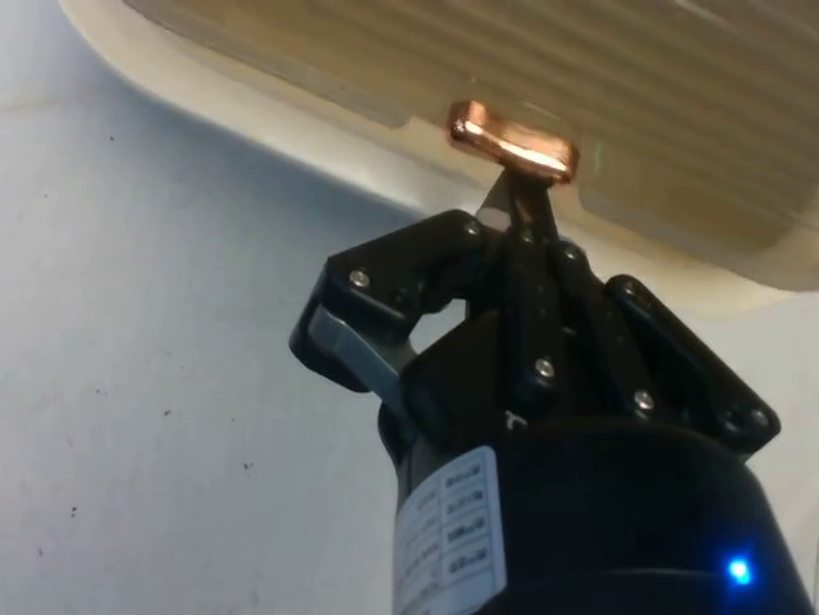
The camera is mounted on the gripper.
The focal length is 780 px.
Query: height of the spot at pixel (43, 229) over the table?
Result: about 0.0 cm
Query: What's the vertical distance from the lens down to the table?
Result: about 44.8 cm
